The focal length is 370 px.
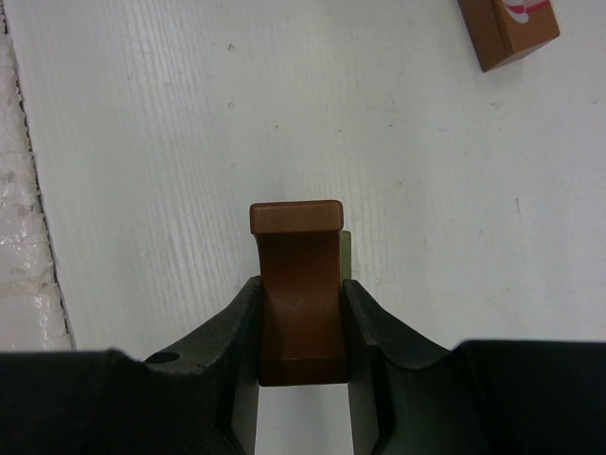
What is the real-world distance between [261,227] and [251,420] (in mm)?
58

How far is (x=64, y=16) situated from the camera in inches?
7.64

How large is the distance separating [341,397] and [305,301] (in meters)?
0.12

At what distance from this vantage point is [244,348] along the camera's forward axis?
0.311 feet

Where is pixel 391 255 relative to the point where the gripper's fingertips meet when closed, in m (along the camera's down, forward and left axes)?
(-0.005, 0.070, -0.049)

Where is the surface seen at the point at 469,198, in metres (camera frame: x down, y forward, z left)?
(-0.021, 0.222, -0.095)

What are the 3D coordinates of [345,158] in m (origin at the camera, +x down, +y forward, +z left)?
(-0.043, 0.213, -0.020)

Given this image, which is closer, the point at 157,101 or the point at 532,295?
the point at 157,101

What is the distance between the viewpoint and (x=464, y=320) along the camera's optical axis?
0.23 metres

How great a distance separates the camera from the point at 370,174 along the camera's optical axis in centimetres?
21.5

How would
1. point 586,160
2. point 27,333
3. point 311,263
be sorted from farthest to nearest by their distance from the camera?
point 586,160 > point 27,333 > point 311,263

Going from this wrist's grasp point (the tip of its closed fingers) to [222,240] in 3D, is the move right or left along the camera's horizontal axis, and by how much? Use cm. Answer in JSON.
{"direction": "left", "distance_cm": 4.8}

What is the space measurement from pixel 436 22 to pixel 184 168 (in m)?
0.17

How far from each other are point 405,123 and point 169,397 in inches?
7.93

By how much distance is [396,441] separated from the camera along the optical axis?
2.72 inches

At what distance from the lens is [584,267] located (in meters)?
0.23

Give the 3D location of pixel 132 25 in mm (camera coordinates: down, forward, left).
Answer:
(-112, 198, 96)

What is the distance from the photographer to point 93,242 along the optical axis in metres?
0.20

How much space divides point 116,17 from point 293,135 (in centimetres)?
11.2

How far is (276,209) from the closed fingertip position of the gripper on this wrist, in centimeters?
3.9

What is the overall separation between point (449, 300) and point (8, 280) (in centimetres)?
24.3

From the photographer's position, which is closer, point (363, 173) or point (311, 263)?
point (311, 263)

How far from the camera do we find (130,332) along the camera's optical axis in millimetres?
205

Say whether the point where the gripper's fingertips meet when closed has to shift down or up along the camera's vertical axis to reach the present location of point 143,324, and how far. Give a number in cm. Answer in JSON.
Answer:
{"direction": "down", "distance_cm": 3.3}

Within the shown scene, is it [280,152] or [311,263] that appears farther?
[280,152]

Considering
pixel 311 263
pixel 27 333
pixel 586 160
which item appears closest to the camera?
pixel 311 263

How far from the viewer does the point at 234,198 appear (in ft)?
0.68
